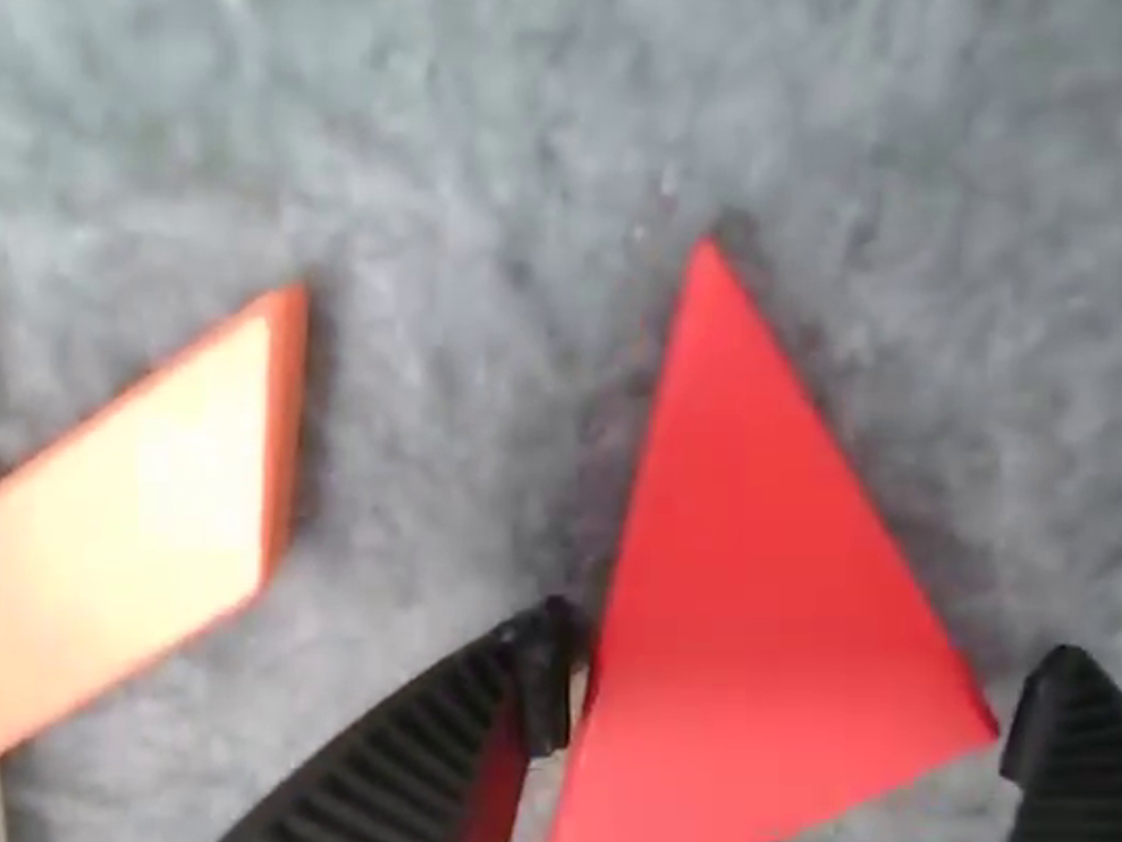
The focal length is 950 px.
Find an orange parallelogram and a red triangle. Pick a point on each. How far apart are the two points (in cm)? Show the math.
Orange parallelogram: pixel (129, 525), depth ≈ 10.3 cm
Red triangle: pixel (758, 588), depth ≈ 10.7 cm
Difference in the image plane ≈ 6.9 cm
Depth difference = 10.7 - 10.3 = 0.4 cm
Total distance = sqrt(difference in the image plane^2 + depth difference^2) = sqrt(6.9^2 + 0.4^2) = 6.9 cm
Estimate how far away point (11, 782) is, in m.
0.130
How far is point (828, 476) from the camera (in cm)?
10.1
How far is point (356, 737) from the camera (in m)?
0.098
